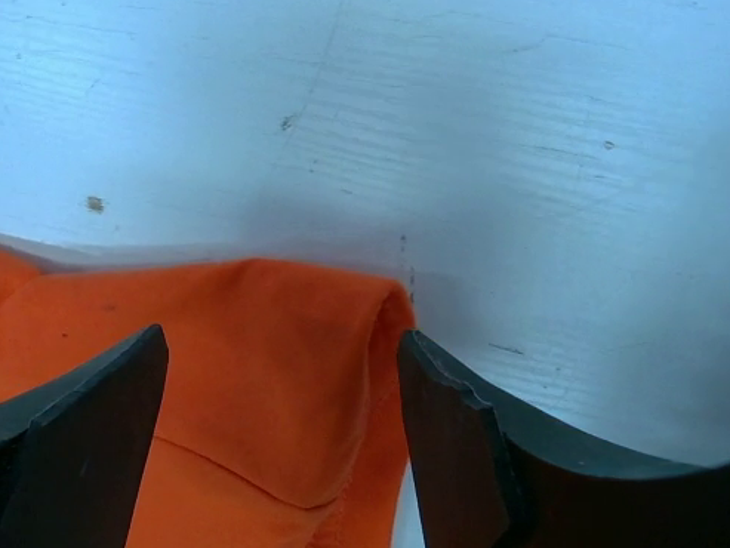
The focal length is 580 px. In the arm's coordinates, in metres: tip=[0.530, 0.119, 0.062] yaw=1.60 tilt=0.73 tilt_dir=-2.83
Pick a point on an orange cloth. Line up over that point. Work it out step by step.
Orange cloth: at (264, 519)
Where the gripper would land: (303, 318)
Error right in the image ≈ -0.011 m
Error up in the image ≈ -0.066 m
Image right, in the arm's axes = (cos(yaw), sin(yaw)) = (cos(1.60), sin(1.60)) = (-0.029, 1.000)
Image up, in the arm's axes = (-sin(yaw), cos(yaw)) = (-1.000, -0.029)
Move = error right * image right + error up * image up = -0.011 * (-0.029, 1.000) + (-0.066) * (-1.000, -0.029) = (0.066, -0.009) m
Target = tip + move = (0.530, 0.119) + (0.066, -0.009) = (0.596, 0.110) m
Length of the move = sqrt(0.066^2 + (-0.009)^2) = 0.067 m
Lined up already (within 0.02 m)? 0.067 >= 0.02, so no
